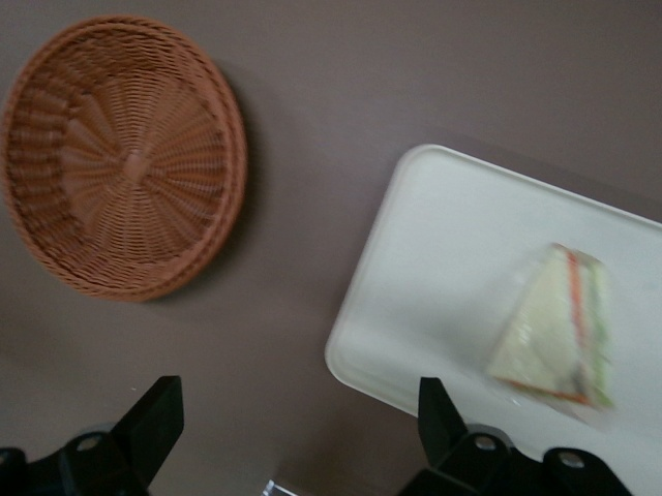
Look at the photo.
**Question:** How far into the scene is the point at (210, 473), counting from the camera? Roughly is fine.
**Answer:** 49 centimeters

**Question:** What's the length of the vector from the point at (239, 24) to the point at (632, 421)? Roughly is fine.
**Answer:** 56 centimeters

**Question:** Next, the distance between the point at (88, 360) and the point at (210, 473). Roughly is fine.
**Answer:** 21 centimeters

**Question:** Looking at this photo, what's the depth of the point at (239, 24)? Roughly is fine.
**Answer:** 43 centimeters

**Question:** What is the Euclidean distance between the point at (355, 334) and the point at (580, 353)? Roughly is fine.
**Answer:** 22 centimeters

